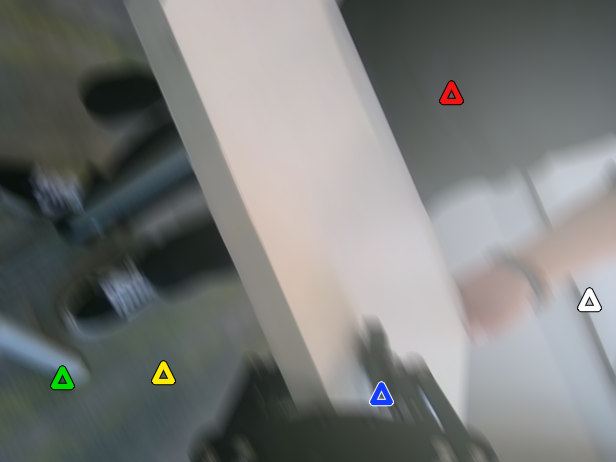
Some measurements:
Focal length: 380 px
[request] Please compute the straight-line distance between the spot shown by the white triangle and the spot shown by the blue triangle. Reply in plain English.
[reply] The vector from the spot shown by the white triangle to the spot shown by the blue triangle has a length of 1340 mm.
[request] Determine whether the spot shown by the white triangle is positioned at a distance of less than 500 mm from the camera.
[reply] no
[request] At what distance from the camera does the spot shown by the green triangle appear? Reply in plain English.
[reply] From the lens, the spot shown by the green triangle is about 781 mm away.
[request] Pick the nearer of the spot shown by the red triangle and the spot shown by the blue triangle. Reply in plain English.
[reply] From the camera's viewpoint, the closer of the spot shown by the red triangle and the spot shown by the blue triangle is the spot shown by the blue triangle.
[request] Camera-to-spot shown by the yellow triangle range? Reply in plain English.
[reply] The camera's distance to the spot shown by the yellow triangle comes out to 985 mm.
